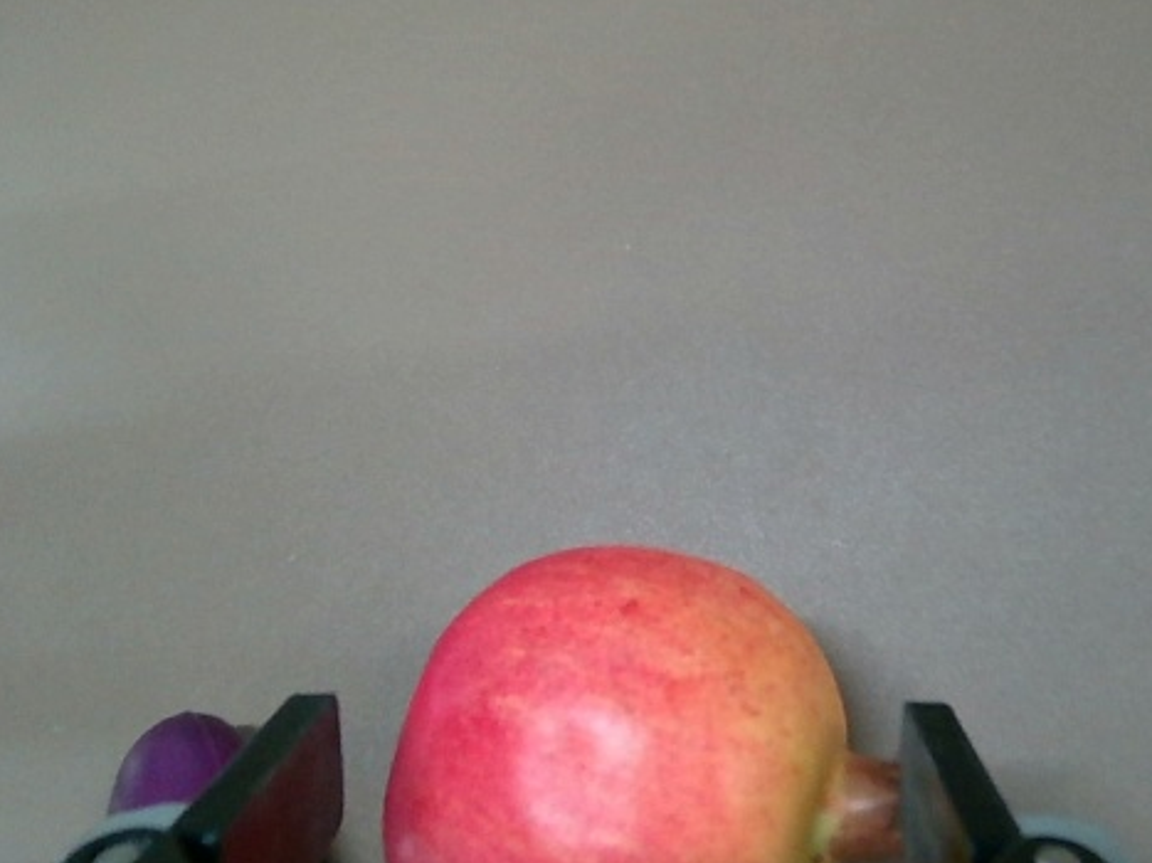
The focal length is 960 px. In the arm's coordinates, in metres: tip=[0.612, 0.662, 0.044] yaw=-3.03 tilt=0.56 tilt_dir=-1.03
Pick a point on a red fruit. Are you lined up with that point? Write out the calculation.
Red fruit: pixel (622, 782)
Where the gripper would land: (629, 720)
Error right in the image ≈ 0.005 m
Error up in the image ≈ -0.010 m
Image right, in the arm's axes = (cos(yaw), sin(yaw)) = (cos(-3.03), sin(-3.03)) = (-0.994, -0.111)
Image up, in the arm's axes = (-sin(yaw), cos(yaw)) = (0.111, -0.994)
Move = error right × image right + error up × image up = 0.005 × (-0.994, -0.111) + (-0.010) × (0.111, -0.994) = (-0.006, 0.009) m
Target = tip + move = (0.612, 0.662) + (-0.006, 0.009) = (0.606, 0.671) m
Length of the move = √((-0.006)² + 0.009²) = 0.011 m
Lined up (within 0.02 m)? 0.011 < 0.02, so yes
